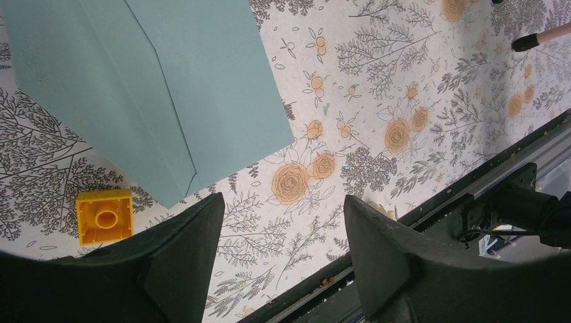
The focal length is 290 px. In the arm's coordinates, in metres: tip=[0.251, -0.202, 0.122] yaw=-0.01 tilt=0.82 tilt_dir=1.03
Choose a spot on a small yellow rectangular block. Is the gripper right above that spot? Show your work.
Small yellow rectangular block: pixel (104, 206)
Going straight down, the gripper lands at: (221, 164)
Error right in the image ≈ -0.087 m
Error up in the image ≈ -0.019 m
Image right, in the arm's axes = (cos(yaw), sin(yaw)) = (cos(-0.01), sin(-0.01)) = (1.000, -0.010)
Image up, in the arm's axes = (-sin(yaw), cos(yaw)) = (0.010, 1.000)
Move = error right * image right + error up * image up = -0.087 * (1.000, -0.010) + (-0.019) * (0.010, 1.000) = (-0.087, -0.018) m
New position = tip + move = (0.251, -0.202) + (-0.087, -0.018) = (0.164, -0.220) m
Distance to move = sqrt((-0.087)^2 + (-0.018)^2) = 0.089 m
Lined up (within 0.02 m)? 0.089 >= 0.02, so no
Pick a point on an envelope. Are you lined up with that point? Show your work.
Envelope: pixel (145, 70)
Going straight down, the gripper lands at: (221, 164)
Error right in the image ≈ -0.053 m
Error up in the image ≈ 0.072 m
Image right, in the arm's axes = (cos(yaw), sin(yaw)) = (cos(-0.01), sin(-0.01)) = (1.000, -0.010)
Image up, in the arm's axes = (-sin(yaw), cos(yaw)) = (0.010, 1.000)
Move = error right * image right + error up * image up = -0.053 * (1.000, -0.010) + 0.072 * (0.010, 1.000) = (-0.052, 0.073) m
New position = tip + move = (0.251, -0.202) + (-0.052, 0.073) = (0.199, -0.129) m
Distance to move = sqrt((-0.052)^2 + 0.073^2) = 0.090 m
Lined up (within 0.02 m)? 0.090 >= 0.02, so no
